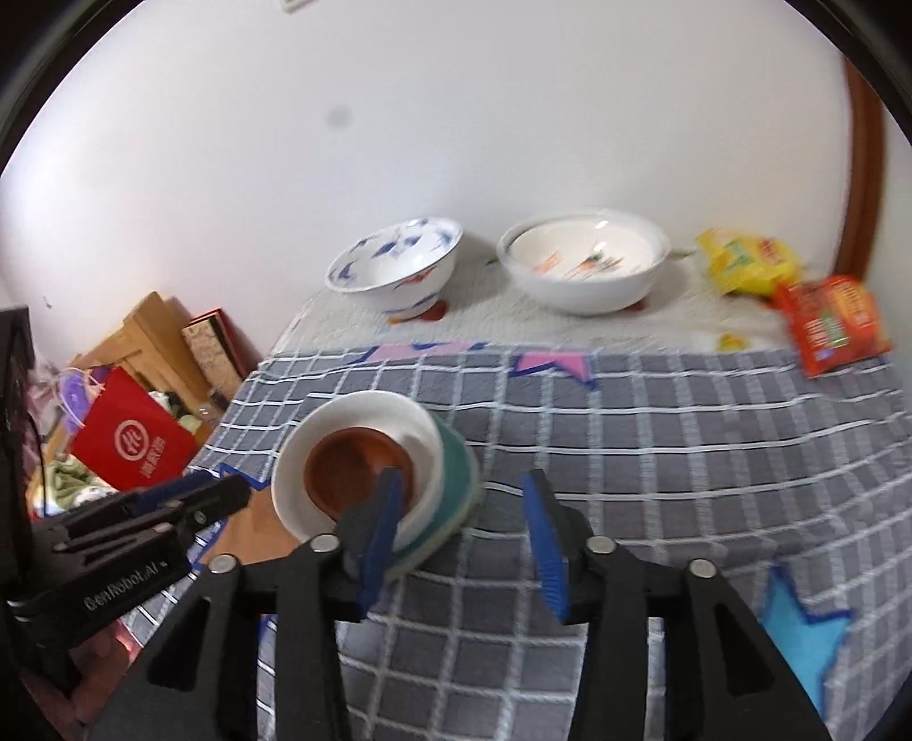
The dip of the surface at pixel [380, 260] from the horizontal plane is 57°.
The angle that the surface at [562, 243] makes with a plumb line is 36°.
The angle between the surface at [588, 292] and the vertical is 15°.
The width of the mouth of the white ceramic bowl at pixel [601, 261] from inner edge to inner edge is 7.3 in.
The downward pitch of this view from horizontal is 43°.
